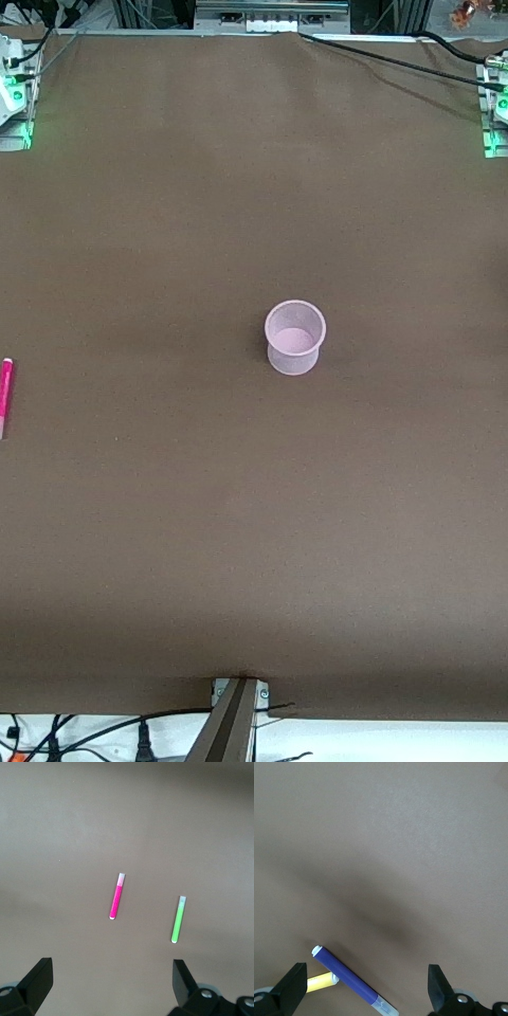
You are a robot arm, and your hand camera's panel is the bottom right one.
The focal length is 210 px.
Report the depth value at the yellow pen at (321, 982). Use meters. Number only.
0.248
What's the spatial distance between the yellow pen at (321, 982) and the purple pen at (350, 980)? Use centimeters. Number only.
3.6
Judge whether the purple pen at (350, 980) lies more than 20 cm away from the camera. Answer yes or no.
Yes.
